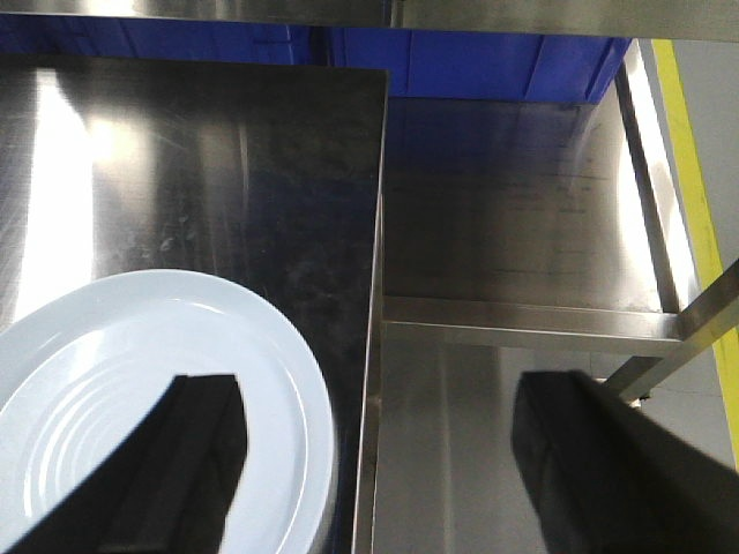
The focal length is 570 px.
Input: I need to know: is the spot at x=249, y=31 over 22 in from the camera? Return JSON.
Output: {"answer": true}
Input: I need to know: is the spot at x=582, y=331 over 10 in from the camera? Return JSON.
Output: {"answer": true}
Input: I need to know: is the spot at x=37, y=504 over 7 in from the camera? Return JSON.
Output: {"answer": true}
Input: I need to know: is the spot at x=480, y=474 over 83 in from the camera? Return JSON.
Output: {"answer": false}
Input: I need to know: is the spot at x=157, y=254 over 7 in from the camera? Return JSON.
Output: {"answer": true}
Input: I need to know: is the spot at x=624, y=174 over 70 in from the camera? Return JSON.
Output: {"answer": false}
